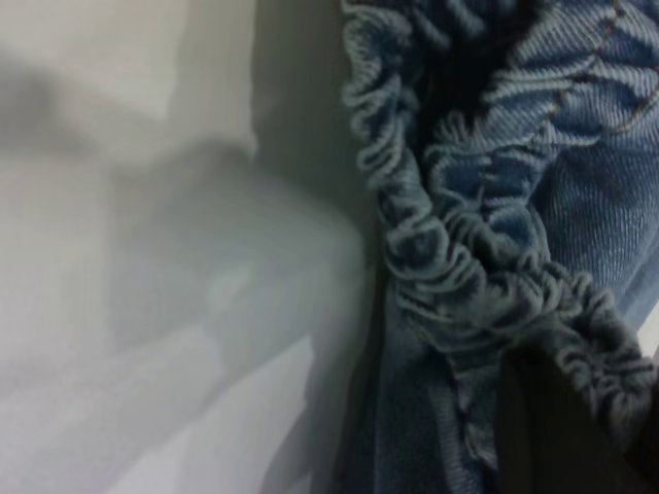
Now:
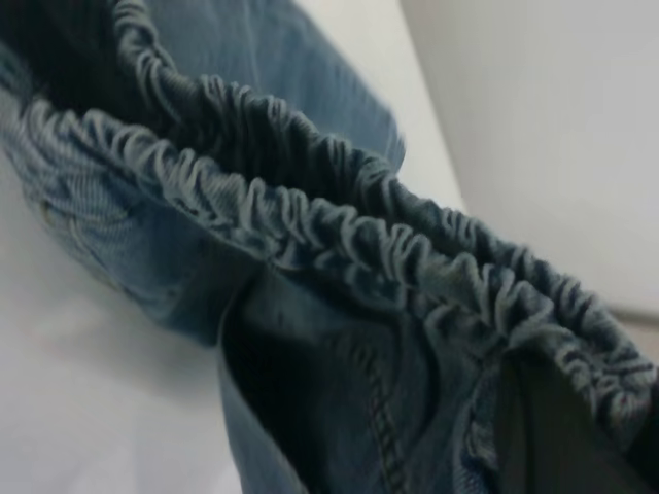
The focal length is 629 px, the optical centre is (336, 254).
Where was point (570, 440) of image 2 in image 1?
on the gripper
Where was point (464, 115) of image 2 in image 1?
out of view
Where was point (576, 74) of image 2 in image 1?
out of view
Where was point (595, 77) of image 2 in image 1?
out of view
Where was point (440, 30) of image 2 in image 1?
out of view
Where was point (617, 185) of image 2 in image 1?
out of view
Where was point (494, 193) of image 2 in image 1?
out of view
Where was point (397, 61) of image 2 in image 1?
out of view
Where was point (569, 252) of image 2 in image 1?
out of view
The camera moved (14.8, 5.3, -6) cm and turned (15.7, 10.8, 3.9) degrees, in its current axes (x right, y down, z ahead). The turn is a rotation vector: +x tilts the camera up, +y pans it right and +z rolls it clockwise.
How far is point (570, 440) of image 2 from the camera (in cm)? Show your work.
Match in image 1: it moves with the camera, so can't triangulate
Estimated depth ~ 9.3 cm
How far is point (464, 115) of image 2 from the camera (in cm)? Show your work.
Match in image 1: out of view, so can't triangulate
Estimated depth ~ 80.1 cm
